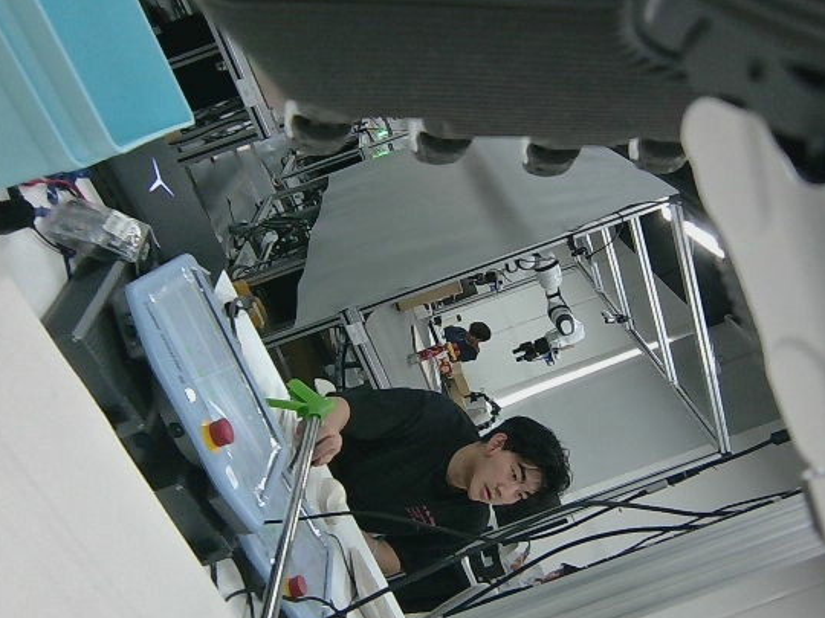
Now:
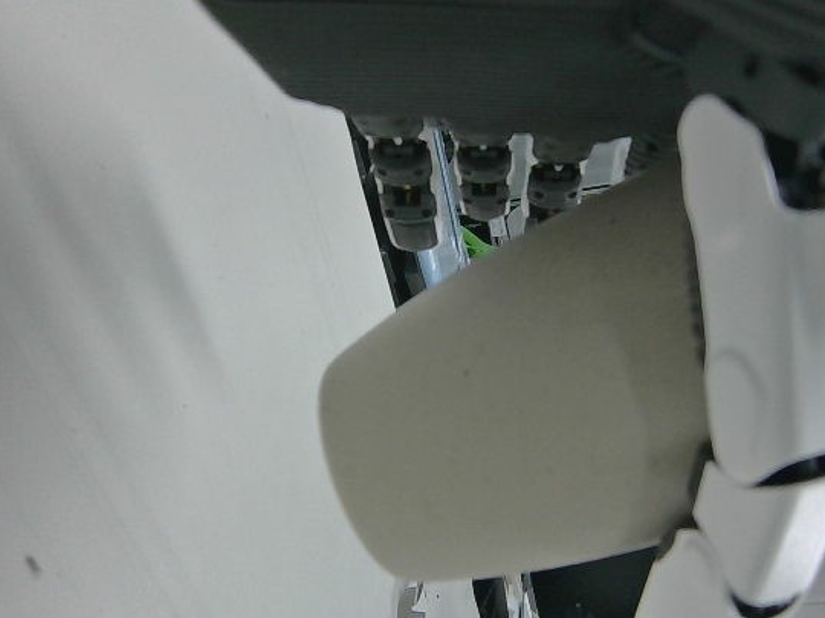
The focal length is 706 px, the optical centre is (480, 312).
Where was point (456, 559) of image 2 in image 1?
out of view
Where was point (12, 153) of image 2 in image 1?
out of view
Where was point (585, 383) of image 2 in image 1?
out of view
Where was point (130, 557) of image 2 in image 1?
out of view
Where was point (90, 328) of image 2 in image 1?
out of view
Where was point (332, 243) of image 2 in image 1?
[90, 544]
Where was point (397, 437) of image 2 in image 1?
out of view
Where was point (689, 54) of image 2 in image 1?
on the gripper
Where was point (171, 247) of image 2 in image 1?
out of view
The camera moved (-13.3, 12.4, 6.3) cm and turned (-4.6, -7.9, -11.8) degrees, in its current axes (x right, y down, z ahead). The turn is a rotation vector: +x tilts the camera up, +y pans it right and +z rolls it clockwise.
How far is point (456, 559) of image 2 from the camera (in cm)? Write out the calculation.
In image 1: out of view, so can't triangulate
Depth ≈ 13.0 cm
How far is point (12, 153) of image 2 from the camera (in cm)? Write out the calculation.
In image 1: out of view, so can't triangulate
Depth ≈ 23.1 cm
